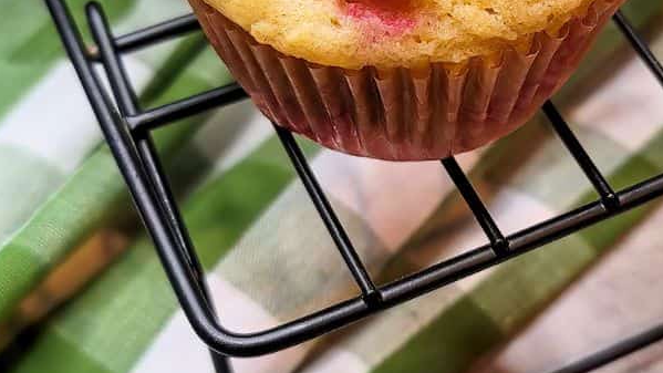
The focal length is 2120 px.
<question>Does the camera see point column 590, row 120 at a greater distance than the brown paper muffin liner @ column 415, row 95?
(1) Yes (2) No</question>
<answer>(1) Yes</answer>
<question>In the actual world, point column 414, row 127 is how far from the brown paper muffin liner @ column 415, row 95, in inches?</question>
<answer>0.5in</answer>
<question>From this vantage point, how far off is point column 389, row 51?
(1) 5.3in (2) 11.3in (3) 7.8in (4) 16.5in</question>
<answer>(2) 11.3in</answer>
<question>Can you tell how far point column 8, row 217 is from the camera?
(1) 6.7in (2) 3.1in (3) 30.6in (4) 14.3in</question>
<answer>(4) 14.3in</answer>
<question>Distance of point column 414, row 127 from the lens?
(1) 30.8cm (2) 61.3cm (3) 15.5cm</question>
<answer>(1) 30.8cm</answer>
